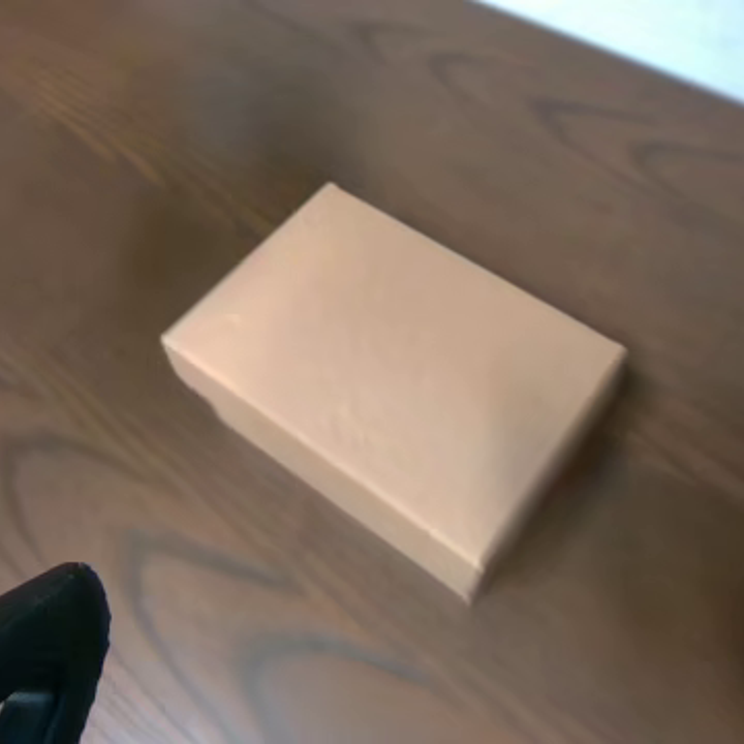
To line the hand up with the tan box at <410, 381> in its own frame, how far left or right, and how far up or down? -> 0.008 meters left, 0.071 meters down
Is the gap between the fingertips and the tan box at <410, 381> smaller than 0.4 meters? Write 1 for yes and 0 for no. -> 1
